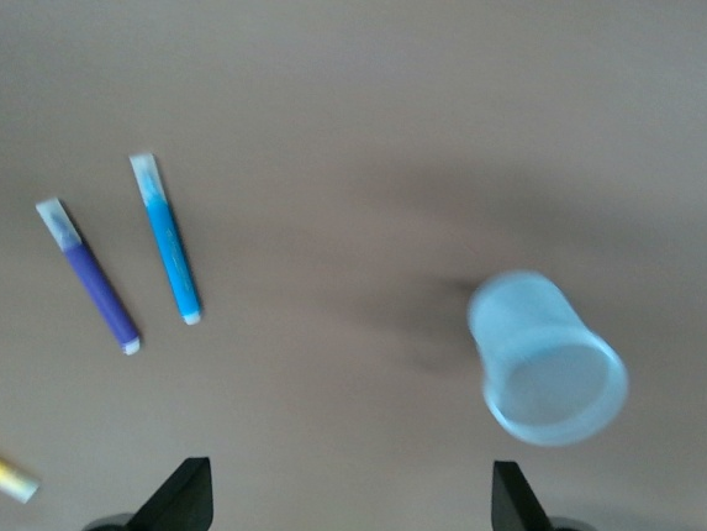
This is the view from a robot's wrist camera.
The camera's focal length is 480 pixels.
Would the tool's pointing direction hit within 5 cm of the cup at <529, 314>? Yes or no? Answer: no
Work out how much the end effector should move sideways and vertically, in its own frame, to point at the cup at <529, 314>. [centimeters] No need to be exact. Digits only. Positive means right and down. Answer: 11, -3
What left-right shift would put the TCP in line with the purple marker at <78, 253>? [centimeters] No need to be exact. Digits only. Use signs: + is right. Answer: -22
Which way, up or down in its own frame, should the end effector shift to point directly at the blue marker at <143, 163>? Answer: up
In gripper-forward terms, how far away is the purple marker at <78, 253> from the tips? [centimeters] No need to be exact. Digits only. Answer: 21
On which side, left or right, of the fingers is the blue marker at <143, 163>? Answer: left
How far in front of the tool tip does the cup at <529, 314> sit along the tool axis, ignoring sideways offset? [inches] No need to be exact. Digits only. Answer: 7
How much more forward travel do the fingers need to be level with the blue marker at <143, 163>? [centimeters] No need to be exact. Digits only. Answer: 19
